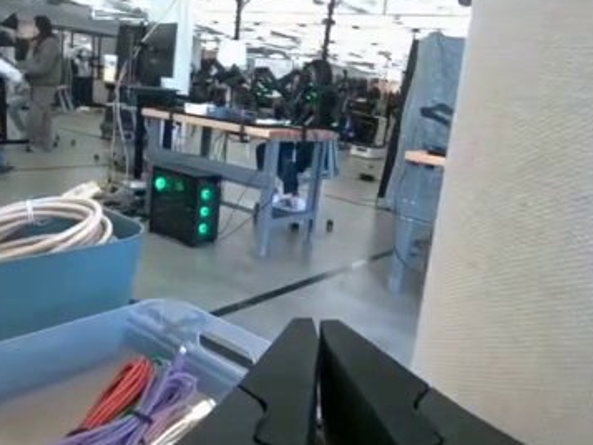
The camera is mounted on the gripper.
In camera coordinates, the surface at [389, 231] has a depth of 4.58 m.
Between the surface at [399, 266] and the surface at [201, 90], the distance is 1.95 m.
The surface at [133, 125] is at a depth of 4.35 m.
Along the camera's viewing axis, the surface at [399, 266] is 3.29 m out.
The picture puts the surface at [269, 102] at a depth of 3.82 m.
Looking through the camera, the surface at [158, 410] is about 0.36 m away.
